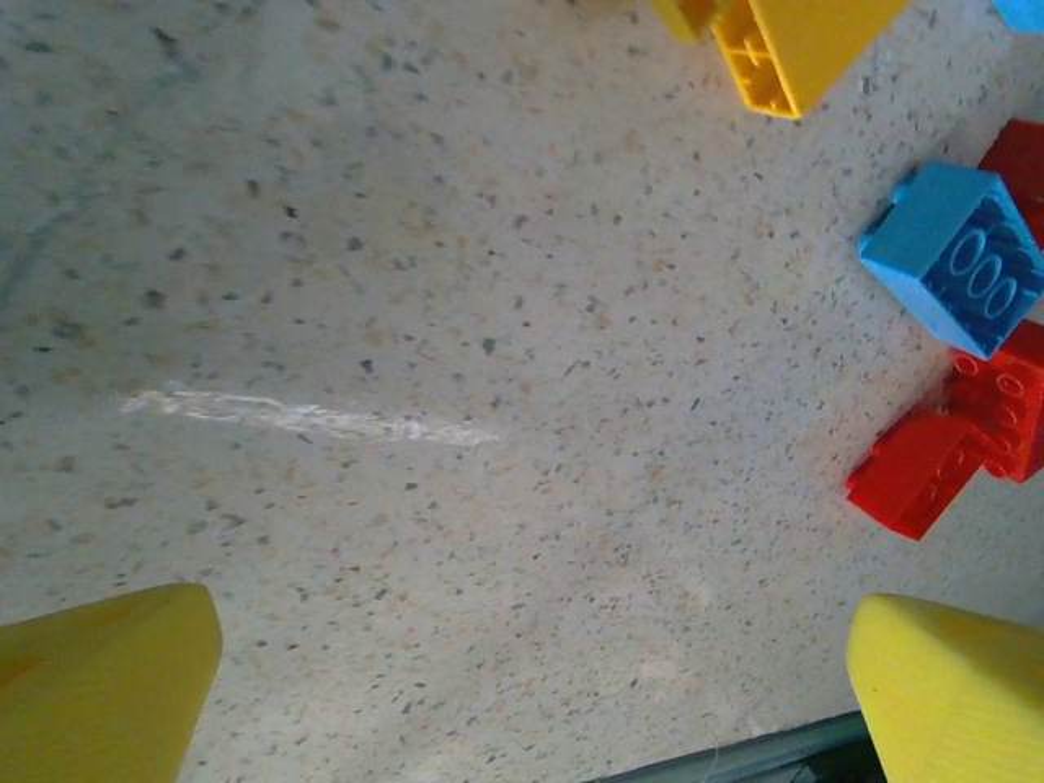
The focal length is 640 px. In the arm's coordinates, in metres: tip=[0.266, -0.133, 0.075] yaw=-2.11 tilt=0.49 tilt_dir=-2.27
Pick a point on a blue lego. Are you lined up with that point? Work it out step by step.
Blue lego: pixel (963, 263)
Spot straight below the gripper: (397, 409)
Error right in the image ≈ 0.157 m
Error up in the image ≈ 0.016 m
Image right, in the arm's axes = (cos(yaw), sin(yaw)) = (cos(-2.11), sin(-2.11)) = (-0.513, -0.858)
Image up, in the arm's axes = (-sin(yaw), cos(yaw)) = (0.858, -0.513)
Move = error right × image right + error up × image up = 0.157 × (-0.513, -0.858) + 0.016 × (0.858, -0.513) = (-0.067, -0.143) m
Goal = tip + move = (0.266, -0.133) + (-0.067, -0.143) = (0.199, -0.276) m
Length of the move = √((-0.067)² + (-0.143)²) = 0.158 m
Lined up (within 0.02 m)? 0.158 ≥ 0.02, so no
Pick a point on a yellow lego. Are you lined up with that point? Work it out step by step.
Yellow lego: pixel (800, 39)
Spot straight below the gripper: (397, 409)
Error right in the image ≈ 0.084 m
Error up in the image ≈ 0.072 m
Image right, in the arm's axes = (cos(yaw), sin(yaw)) = (cos(-2.11), sin(-2.11)) = (-0.513, -0.858)
Image up, in the arm's axes = (-sin(yaw), cos(yaw)) = (0.858, -0.513)
Move = error right × image right + error up × image up = 0.084 × (-0.513, -0.858) + 0.072 × (0.858, -0.513) = (0.019, -0.109) m
Goal = tip + move = (0.266, -0.133) + (0.019, -0.109) = (0.285, -0.242) m
Length of the move = √(0.019² + (-0.109)²) = 0.111 m
Lined up (within 0.02 m)? 0.111 ≥ 0.02, so no
